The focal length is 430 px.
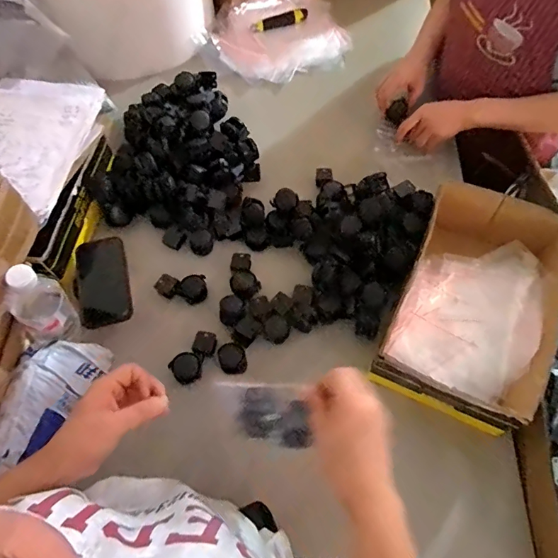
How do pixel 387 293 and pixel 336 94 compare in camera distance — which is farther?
pixel 336 94

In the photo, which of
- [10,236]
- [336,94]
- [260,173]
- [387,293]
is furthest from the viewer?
[336,94]

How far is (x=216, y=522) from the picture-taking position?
37.3 centimetres

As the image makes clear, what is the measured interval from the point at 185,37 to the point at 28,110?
41.3 cm

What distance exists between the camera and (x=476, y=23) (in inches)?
32.74

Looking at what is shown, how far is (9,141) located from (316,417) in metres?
0.718

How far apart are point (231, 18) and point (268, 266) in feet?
2.305

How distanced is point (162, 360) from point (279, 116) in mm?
620

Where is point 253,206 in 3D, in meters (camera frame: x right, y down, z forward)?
(-0.046, -0.134, 0.799)

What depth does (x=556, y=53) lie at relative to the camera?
0.760 metres

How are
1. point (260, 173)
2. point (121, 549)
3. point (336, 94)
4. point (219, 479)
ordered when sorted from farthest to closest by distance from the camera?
point (336, 94)
point (260, 173)
point (219, 479)
point (121, 549)

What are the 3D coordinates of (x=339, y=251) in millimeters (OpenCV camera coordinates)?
(104, -48, 744)

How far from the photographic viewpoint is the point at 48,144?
77.6cm

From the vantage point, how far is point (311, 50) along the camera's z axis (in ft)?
3.485

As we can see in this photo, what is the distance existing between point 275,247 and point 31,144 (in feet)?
1.530

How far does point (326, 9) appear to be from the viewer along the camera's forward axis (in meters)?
1.128

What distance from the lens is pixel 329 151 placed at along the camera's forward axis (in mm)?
899

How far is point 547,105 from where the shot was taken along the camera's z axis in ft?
2.589

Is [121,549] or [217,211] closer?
[121,549]

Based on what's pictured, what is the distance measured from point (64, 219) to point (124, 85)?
18.79 inches

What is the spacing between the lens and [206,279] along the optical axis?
30.60 inches

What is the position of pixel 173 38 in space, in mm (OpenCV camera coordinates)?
(-244, -558, 1007)
